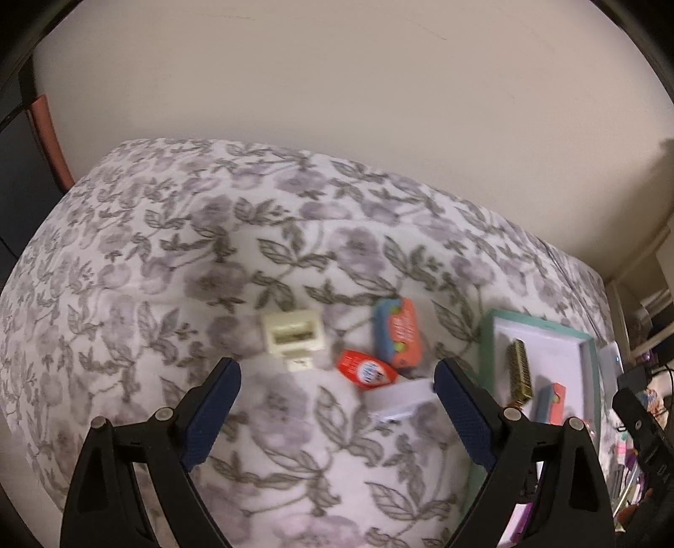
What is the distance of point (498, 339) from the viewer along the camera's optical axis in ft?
0.832

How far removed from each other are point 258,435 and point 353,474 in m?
0.088

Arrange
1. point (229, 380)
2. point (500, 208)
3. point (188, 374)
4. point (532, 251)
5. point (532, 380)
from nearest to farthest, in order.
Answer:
point (229, 380)
point (188, 374)
point (532, 380)
point (532, 251)
point (500, 208)

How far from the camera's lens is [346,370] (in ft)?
0.696

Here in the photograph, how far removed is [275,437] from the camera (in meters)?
0.191

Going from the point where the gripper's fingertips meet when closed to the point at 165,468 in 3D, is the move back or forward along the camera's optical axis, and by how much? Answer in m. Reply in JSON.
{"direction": "back", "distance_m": 0.086}

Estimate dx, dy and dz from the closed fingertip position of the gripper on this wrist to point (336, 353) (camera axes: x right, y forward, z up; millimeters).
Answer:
(1, 105, -24)

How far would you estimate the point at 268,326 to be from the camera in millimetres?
213

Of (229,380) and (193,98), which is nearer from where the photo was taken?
(229,380)

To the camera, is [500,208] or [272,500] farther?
[500,208]

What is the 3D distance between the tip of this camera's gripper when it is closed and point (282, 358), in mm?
112

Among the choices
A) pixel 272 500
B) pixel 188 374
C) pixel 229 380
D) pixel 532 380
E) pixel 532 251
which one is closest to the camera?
pixel 229 380

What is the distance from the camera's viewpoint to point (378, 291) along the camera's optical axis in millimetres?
273

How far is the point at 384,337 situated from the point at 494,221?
0.986 ft

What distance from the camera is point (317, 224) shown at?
1.026ft

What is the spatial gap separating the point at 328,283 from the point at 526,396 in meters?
0.234

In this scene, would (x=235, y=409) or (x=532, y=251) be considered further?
(x=532, y=251)

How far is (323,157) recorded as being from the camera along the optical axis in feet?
1.290

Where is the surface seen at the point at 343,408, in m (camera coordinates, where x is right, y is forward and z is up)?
(0.007, 0.210, -0.104)

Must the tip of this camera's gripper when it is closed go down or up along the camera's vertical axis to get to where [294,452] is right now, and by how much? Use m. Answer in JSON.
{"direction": "down", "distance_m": 0.102}

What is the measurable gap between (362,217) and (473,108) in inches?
9.73

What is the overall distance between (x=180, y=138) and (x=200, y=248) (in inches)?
15.12

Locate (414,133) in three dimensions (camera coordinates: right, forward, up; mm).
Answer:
(123, 339, 244)

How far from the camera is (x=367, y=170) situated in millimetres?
384

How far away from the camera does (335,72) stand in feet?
0.954

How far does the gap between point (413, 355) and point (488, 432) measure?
6.29 inches

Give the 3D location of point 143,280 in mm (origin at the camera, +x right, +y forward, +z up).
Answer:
(-233, 250, 11)
